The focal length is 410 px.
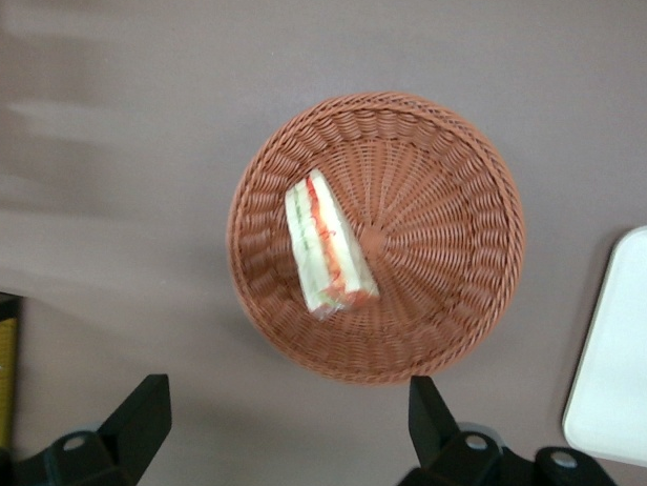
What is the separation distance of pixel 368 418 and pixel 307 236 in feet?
0.84

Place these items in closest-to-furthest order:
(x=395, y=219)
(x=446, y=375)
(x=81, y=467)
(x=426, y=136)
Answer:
(x=81, y=467) < (x=426, y=136) < (x=395, y=219) < (x=446, y=375)

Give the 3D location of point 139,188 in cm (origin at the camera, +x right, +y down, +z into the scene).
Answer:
(-21.2, -6.2, 46.8)

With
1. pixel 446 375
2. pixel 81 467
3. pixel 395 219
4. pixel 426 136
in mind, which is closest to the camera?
pixel 81 467

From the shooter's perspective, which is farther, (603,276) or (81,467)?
(603,276)

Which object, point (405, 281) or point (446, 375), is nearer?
point (405, 281)

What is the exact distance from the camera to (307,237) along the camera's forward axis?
0.37 metres

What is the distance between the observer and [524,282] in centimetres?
45.3

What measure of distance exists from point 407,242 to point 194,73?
11.61 inches

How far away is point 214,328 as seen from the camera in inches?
19.08

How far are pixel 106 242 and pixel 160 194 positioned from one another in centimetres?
8.9

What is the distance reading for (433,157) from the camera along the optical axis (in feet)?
1.40

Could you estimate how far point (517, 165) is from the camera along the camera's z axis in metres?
0.44

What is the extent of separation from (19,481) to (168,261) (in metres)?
0.40

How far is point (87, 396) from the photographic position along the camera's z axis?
50.8 cm

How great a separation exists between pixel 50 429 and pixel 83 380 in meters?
0.09

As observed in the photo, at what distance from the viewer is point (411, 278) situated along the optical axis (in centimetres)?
44.4

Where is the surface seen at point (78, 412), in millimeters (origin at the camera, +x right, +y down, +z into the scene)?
(-313, 216, 512)

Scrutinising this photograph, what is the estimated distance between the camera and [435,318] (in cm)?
44.4

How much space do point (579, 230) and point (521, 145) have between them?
0.371 feet

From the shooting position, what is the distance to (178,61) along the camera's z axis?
0.45m

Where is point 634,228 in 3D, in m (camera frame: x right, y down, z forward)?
(0.336, -0.015, 0.437)

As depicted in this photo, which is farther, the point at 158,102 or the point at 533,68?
the point at 158,102
